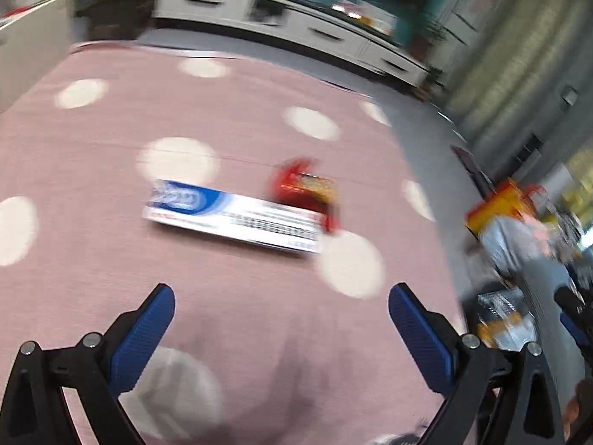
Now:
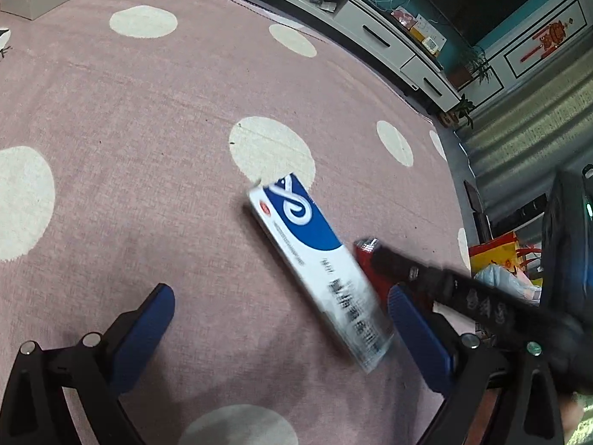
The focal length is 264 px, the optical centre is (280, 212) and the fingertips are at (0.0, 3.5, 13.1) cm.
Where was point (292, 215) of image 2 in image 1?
[185, 205]
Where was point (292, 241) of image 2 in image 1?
[195, 219]
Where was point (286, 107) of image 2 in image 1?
[192, 123]
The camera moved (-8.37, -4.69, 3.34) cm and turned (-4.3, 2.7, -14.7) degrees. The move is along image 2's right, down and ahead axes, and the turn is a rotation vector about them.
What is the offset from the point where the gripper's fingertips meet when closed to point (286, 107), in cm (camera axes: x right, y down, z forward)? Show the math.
Same point in image 1: (192, 123)
Lens distortion: too large to triangulate
Depth by eye ≈ 22.1 cm
Right of the camera ≈ 0.5 cm
Down from the camera ≈ -9.3 cm
From the fingertips = (right, down, depth) - fingertips = (0.5, -9.3, 22.1) - (0.0, 3.5, 13.1) = (0.5, -12.8, 9.0) cm
Would closing now pinch that exact spot? no
